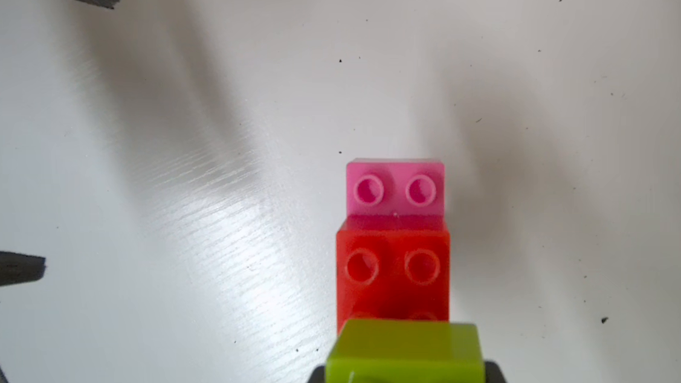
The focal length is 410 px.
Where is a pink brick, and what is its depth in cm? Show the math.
Location: (391, 188)
Opposite edges: (346, 187), (444, 187)
Size in pixels = 444 - 346 = 98 px
Physical size ~ 2.7 cm
Distance = focal length * physical size / size in pixels = 410 * 2.7 / 98 = 11.3 cm
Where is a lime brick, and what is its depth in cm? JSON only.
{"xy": [403, 369], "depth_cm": 7.8}
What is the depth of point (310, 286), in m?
0.230
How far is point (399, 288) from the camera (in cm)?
10.5
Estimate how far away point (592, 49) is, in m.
0.221
